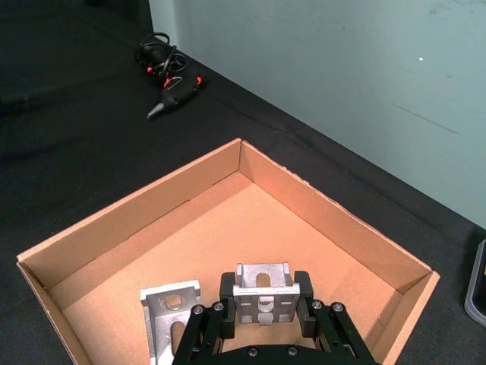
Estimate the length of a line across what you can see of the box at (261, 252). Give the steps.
True span ≈ 26.4 cm
Endpoints: (23, 252), (408, 252)
Apparent span = 408 - 23 = 385 px
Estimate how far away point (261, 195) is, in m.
0.295
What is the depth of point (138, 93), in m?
0.411
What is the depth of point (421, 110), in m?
0.538
